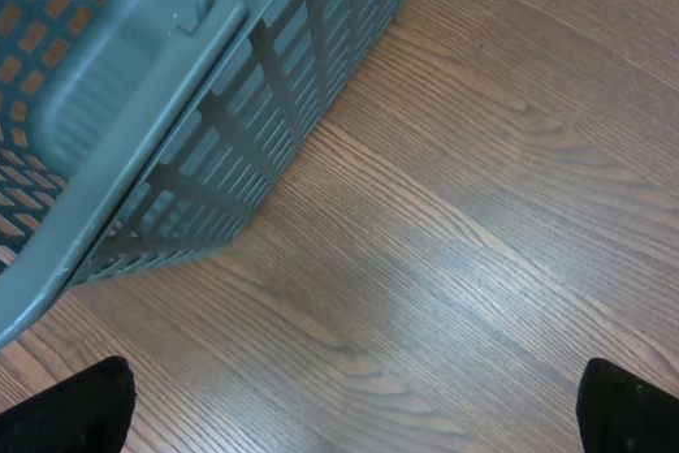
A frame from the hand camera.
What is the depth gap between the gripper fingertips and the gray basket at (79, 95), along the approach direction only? 35.4 centimetres
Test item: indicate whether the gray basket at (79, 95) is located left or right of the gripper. left
